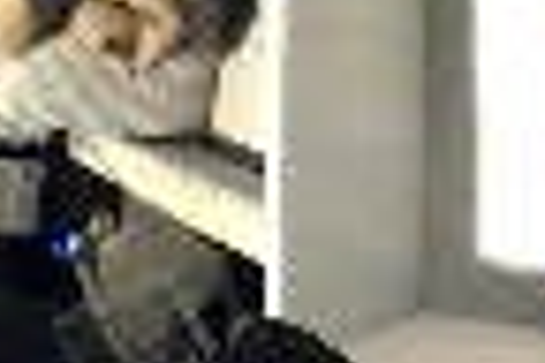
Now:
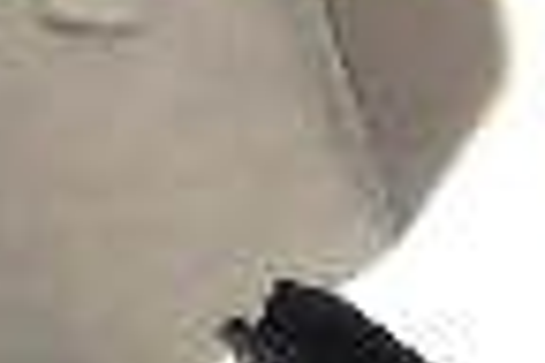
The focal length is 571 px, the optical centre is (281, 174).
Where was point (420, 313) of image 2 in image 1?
out of view
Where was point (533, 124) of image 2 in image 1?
out of view
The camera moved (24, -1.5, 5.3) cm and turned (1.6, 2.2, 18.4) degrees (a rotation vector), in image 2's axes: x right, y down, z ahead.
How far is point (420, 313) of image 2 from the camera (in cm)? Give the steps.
In image 1: out of view, so can't triangulate
Depth ≈ 20.1 cm
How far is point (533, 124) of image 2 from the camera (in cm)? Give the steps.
In image 1: out of view, so can't triangulate
Depth ≈ 16.7 cm
